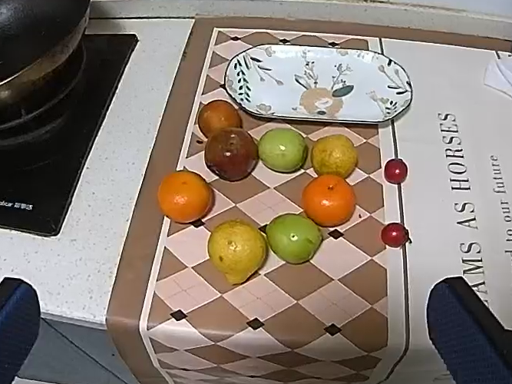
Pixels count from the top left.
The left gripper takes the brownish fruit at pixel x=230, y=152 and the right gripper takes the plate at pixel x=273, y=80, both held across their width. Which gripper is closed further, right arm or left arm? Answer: left arm
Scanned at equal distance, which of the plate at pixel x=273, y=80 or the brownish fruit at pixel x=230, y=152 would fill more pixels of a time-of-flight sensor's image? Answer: the plate
